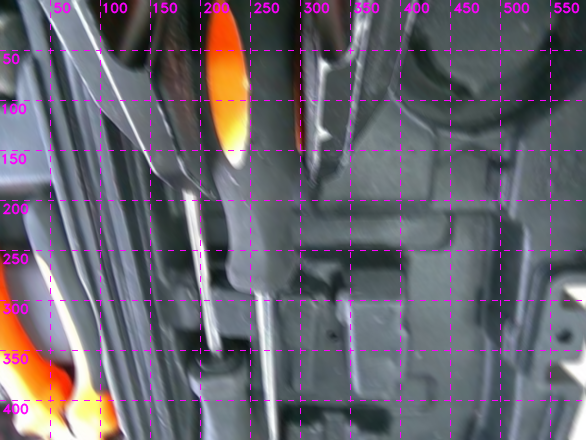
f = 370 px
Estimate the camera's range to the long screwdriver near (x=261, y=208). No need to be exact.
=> ~0.09 metres
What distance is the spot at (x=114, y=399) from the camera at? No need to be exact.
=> ~0.13 metres
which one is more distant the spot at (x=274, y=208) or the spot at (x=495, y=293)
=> the spot at (x=495, y=293)
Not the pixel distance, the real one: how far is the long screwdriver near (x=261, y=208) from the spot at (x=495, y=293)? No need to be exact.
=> ~0.09 metres
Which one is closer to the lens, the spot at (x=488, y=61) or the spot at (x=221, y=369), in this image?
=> the spot at (x=488, y=61)
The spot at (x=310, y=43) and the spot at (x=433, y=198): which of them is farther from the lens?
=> the spot at (x=433, y=198)
